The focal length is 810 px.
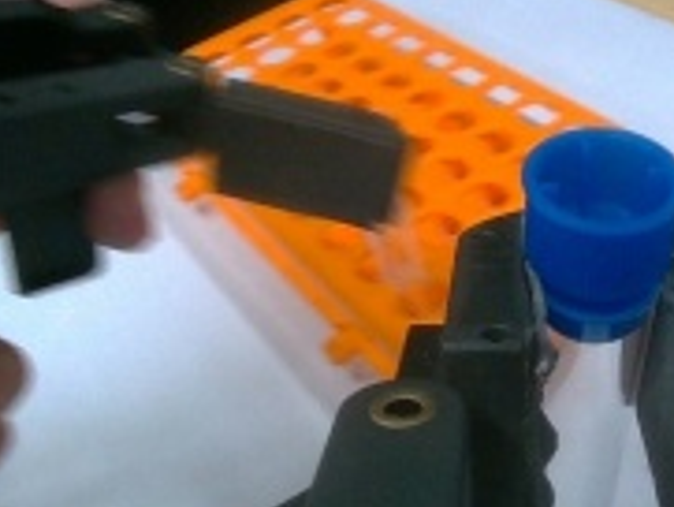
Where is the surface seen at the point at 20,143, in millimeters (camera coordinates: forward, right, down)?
(152, -53, -19)

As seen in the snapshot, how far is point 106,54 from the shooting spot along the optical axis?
18.2 cm

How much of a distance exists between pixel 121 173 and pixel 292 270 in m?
0.162

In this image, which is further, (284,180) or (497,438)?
(284,180)

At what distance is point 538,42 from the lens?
43.6cm

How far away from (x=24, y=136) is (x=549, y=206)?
11.3cm

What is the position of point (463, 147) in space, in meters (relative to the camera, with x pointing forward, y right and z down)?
(0.305, 0.049, -0.040)

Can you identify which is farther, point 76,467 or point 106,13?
point 76,467

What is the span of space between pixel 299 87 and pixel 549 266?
31.2cm

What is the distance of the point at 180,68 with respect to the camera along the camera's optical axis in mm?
170

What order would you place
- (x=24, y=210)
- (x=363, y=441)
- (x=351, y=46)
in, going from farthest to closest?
(x=351, y=46) > (x=24, y=210) > (x=363, y=441)

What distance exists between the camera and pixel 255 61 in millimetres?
398

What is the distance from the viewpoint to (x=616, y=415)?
81mm

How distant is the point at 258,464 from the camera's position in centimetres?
28.8

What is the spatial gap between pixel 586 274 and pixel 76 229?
12.0 cm

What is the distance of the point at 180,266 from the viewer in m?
0.378

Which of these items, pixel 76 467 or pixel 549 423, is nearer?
pixel 549 423

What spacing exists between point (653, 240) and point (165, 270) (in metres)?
0.332

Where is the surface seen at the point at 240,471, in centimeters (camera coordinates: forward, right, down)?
(28.9, -3.1, 7.4)

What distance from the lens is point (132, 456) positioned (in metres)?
0.308

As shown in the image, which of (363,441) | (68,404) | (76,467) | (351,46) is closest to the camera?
(363,441)

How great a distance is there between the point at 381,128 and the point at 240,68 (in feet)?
0.812

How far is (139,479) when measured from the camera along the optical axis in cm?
29.9
